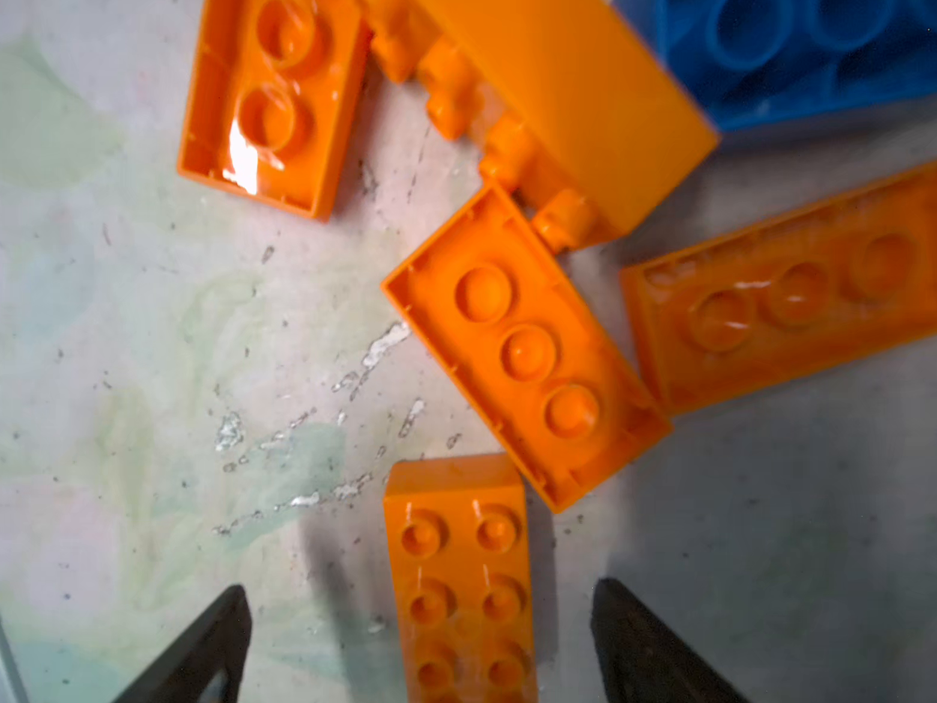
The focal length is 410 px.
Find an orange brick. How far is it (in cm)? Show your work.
Pixel: (456, 506)
Edge pixels: (395, 595), (530, 583)
Span in pixels = √((530 − 395)² + (595 − 583)²) = 136 px
Physical span ≈ 3.1 cm
Distance = focal length × physical span ÷ span in pixels = 410 × 3.1 ÷ 136 = 9.3 cm
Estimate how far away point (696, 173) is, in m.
0.093
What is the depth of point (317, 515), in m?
0.113
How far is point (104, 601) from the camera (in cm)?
12.3
